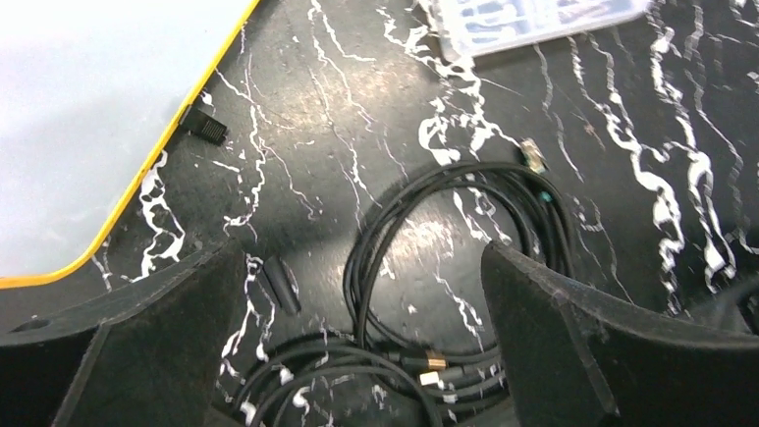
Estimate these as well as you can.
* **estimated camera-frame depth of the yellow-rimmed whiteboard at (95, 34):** 25.8 centimeters
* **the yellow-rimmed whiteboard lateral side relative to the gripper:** left
